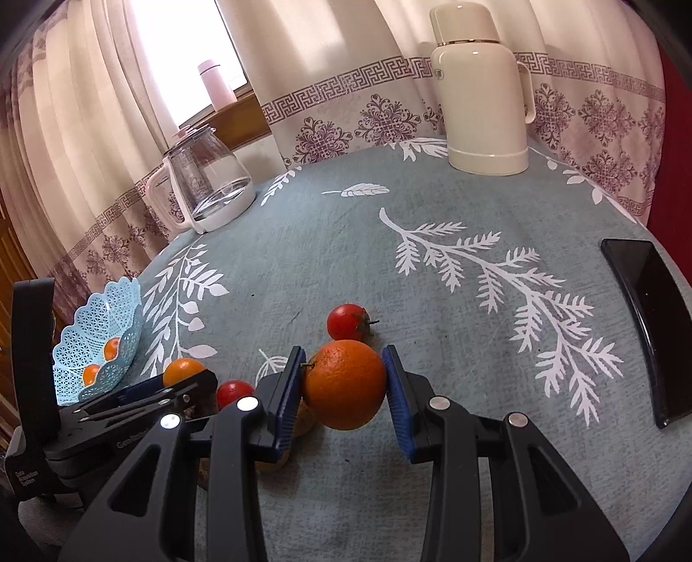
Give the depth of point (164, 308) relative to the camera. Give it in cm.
30

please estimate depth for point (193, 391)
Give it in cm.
14

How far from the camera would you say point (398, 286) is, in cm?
20

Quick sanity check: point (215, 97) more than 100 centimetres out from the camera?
Nope.

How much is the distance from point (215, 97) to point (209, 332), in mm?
627

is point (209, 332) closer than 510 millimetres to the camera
Yep.

